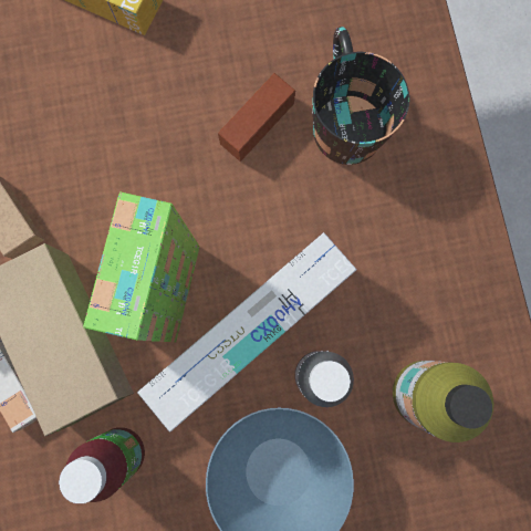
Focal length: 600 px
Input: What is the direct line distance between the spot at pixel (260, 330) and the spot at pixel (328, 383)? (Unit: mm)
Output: 70 millimeters
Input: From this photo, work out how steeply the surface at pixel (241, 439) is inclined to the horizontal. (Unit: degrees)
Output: 54 degrees
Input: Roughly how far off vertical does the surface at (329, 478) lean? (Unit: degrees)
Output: 37 degrees
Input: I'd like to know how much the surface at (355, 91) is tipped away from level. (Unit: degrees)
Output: 83 degrees
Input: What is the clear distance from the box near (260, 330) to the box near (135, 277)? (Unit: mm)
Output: 17 millimeters
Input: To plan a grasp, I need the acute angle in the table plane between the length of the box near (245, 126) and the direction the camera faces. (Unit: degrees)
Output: 42 degrees
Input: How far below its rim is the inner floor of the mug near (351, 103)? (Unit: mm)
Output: 73 millimeters
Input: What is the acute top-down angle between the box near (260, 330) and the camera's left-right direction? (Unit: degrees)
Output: 41 degrees
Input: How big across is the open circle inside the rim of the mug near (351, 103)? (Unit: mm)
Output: 79 millimeters
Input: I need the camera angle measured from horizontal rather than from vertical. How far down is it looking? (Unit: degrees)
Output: 82 degrees
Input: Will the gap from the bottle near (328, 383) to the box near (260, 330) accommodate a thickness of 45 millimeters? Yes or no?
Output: No
